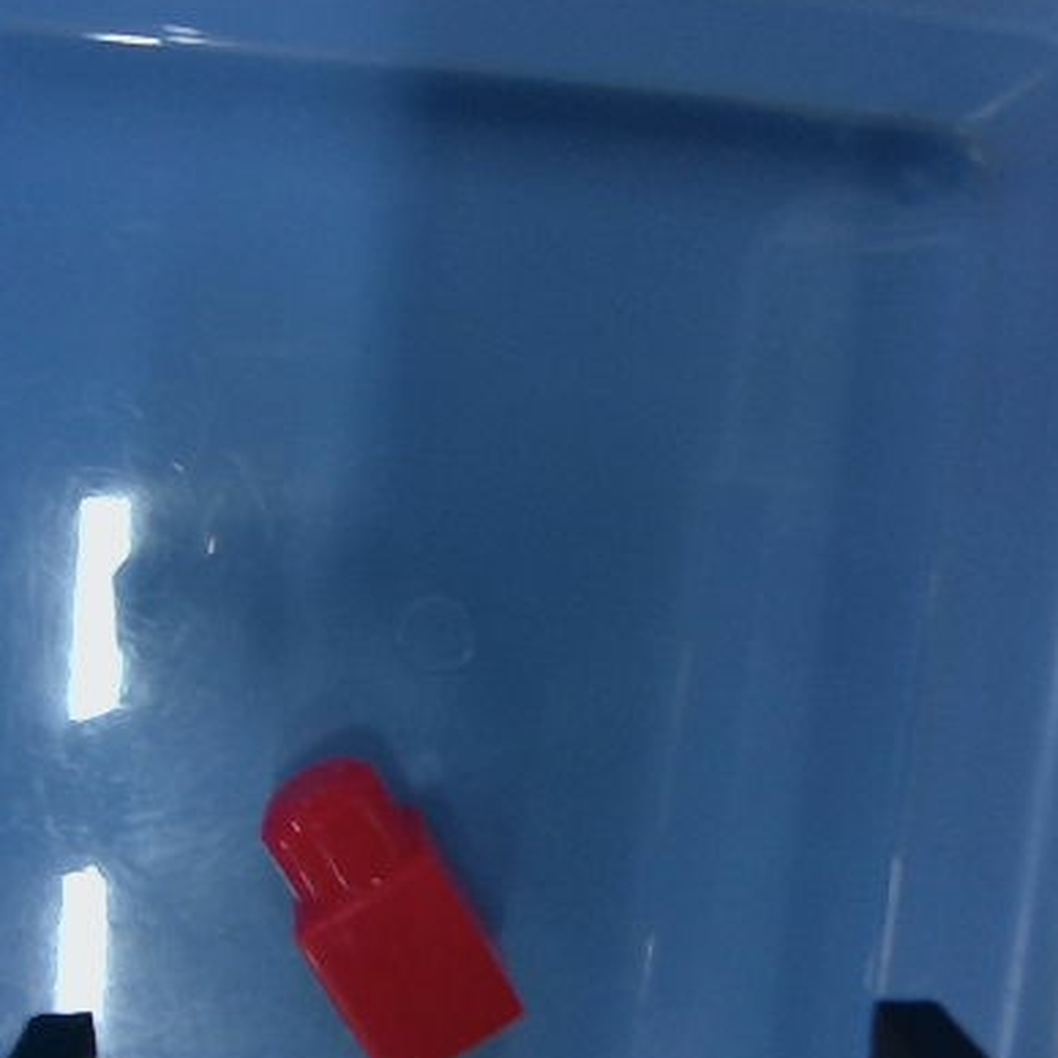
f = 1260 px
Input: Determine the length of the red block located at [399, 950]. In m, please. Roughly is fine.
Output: 0.06 m
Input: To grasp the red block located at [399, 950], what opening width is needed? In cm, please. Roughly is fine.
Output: 3 cm
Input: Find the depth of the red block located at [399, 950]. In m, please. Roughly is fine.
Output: 0.24 m
